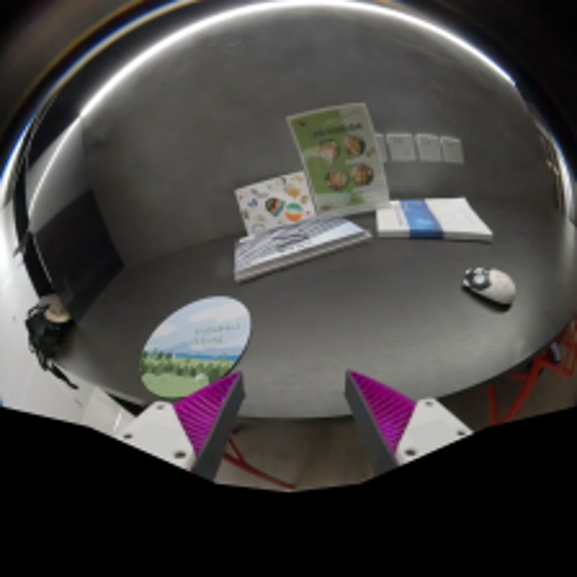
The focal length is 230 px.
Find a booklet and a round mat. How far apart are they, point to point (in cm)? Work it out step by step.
Booklet: at (297, 245), depth ≈ 50.3 cm
Round mat: at (197, 343), depth ≈ 32.8 cm
Gap in the image plane ≈ 24.6 cm
Depth gap = 50.3 − 32.8 = 17.5 cm
Straight-line distance = √(gap in the image plane² + depth gap²) = √(24.6² + 17.5²) = 30.2 cm
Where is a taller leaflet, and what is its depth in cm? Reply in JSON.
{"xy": [338, 158], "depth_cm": 51.2}
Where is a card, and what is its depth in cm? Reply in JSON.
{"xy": [274, 199], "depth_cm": 62.9}
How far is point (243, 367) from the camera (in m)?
0.275
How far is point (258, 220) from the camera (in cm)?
64.5
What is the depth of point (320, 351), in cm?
26.6
